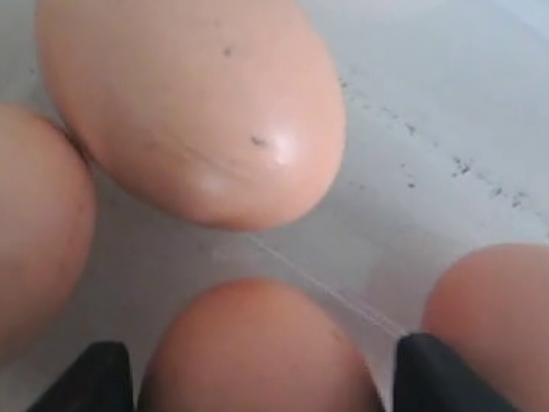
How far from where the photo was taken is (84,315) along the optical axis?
0.144 m

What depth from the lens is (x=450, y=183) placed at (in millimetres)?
158

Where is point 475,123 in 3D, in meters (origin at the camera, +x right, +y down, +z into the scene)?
(0.044, -0.018, 0.160)

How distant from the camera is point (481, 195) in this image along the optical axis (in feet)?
0.524

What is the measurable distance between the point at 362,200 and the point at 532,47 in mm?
51

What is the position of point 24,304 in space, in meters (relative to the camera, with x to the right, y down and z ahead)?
(-0.037, 0.015, 0.107)

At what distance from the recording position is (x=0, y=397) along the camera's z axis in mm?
141

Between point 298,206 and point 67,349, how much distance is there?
0.197 feet

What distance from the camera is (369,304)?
15.5 centimetres

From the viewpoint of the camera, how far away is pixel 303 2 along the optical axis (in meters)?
0.153

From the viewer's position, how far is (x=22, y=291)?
4.19 inches

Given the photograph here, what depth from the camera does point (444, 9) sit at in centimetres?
15.9

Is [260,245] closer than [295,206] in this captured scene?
No

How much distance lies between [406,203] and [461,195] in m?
0.012

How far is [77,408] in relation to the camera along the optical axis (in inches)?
3.67

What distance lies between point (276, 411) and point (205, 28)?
55 millimetres

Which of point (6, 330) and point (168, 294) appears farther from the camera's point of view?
point (168, 294)

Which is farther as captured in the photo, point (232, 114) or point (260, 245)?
point (260, 245)

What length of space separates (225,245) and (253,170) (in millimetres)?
46

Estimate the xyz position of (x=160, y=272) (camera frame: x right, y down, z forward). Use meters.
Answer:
(-0.023, 0.013, 0.147)

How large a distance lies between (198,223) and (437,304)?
45 mm
